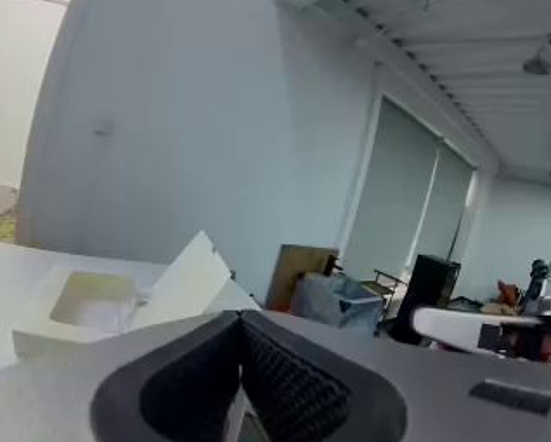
Query: the depth at the box seen at (92,304), in cm?
Result: 58
Query: What's the z-distance of the point at (132,299) from the camera, in cm?
Result: 67
Query: Could you estimate how far the point at (312,276) is from the camera, in cm?
Result: 211
Query: How far is the point at (349,101) away from the box seen at (92,304), in cm?
Result: 217
Query: The point at (314,19) closer than the point at (349,101)? True or false?
Result: true
Query: 100 centimetres — is the point at (241,172) closer than that to the camera? True or false?
Result: false
Query: Work out how far the point at (394,231) is from the camera's viewpoint. Report lengths in cm.
Result: 315
Query: Quick one: depth of the point at (401,243), in cm?
Result: 334
